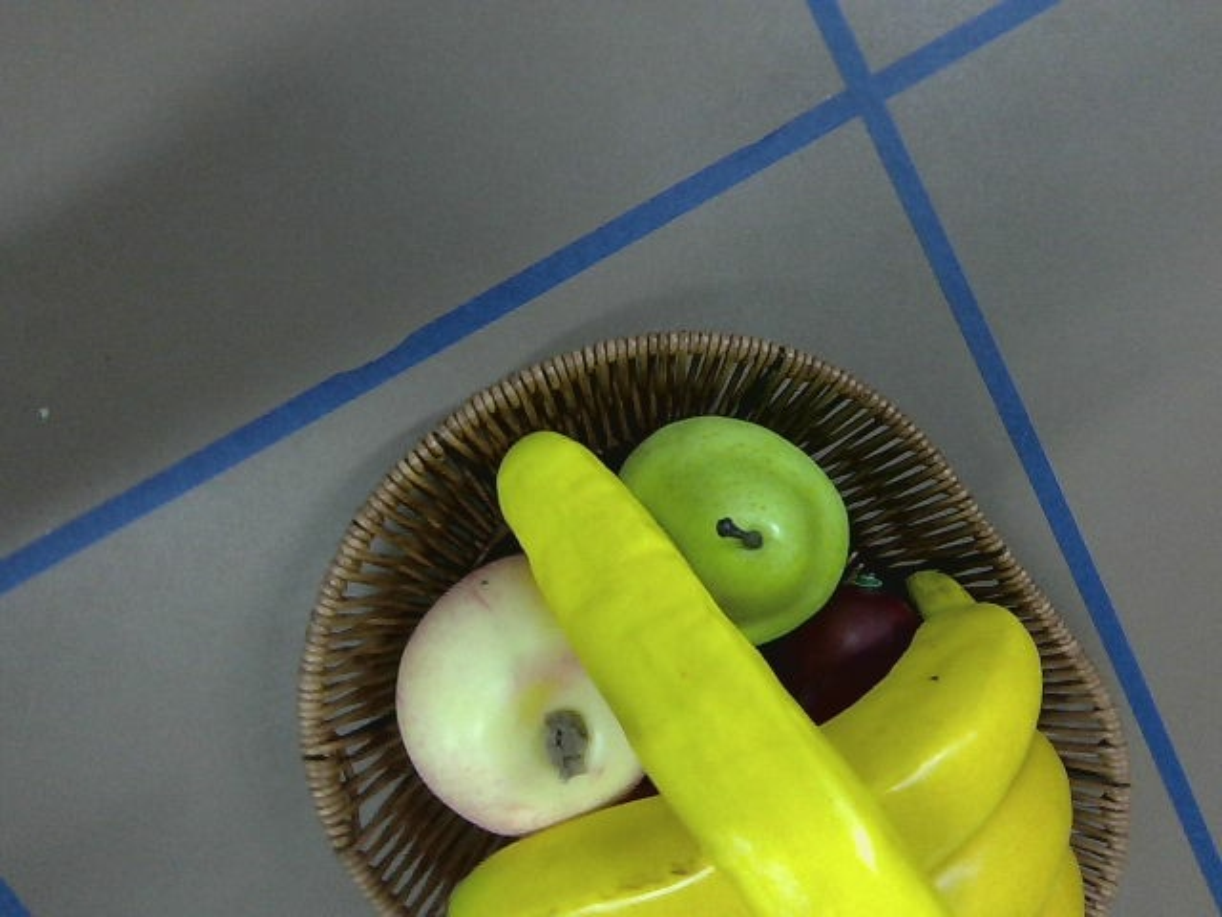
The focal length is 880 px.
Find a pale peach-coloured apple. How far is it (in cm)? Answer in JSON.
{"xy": [510, 734], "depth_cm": 21.2}
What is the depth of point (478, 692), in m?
0.21
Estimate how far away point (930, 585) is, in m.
0.27
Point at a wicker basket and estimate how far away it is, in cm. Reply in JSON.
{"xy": [430, 524], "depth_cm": 25.9}
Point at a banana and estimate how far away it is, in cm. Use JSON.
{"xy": [999, 877], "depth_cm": 18.8}
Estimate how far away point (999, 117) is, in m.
0.28
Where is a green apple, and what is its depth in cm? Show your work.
Pixel: (749, 507)
Opposite edges: (681, 421), (821, 602)
Size in pixels = sqrt((821 - 681)**2 + (602 - 421)**2) = 229 px
Actual size ~ 6.2 cm
Distance from the camera = focal length * actual size / size in pixels = 880 * 6.2 / 229 = 23.8 cm
